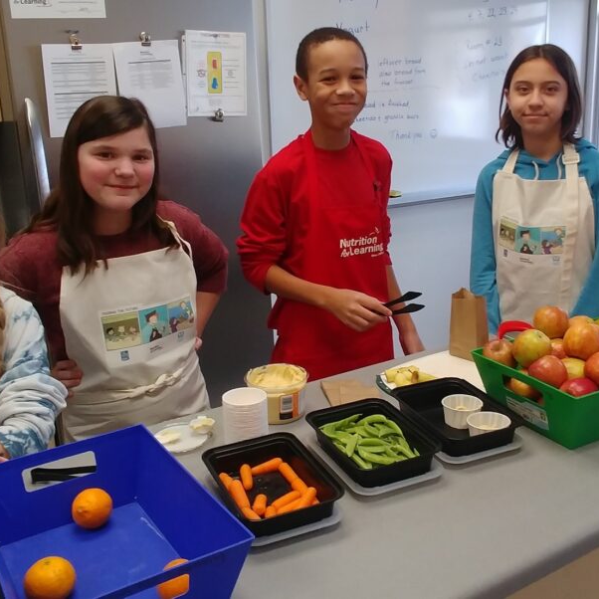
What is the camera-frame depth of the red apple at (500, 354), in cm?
129.8
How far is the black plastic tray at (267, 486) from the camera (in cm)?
107.4
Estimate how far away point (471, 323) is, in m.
1.550
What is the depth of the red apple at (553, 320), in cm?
134.3
